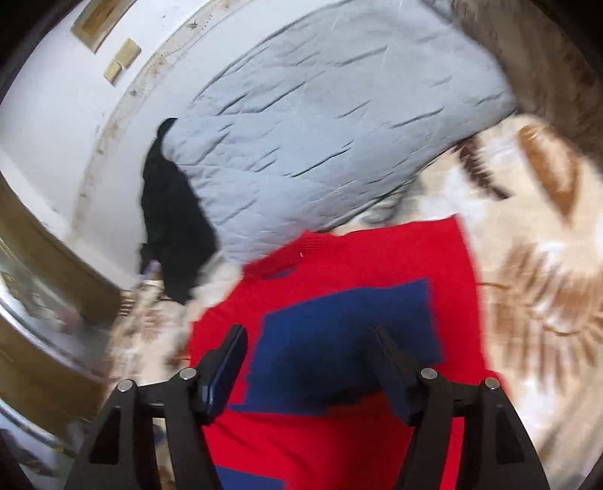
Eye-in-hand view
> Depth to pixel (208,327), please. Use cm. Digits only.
35.2
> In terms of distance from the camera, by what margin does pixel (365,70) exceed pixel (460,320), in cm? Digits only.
7.1
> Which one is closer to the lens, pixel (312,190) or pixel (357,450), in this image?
pixel (357,450)
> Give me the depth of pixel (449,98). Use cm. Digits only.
20.1
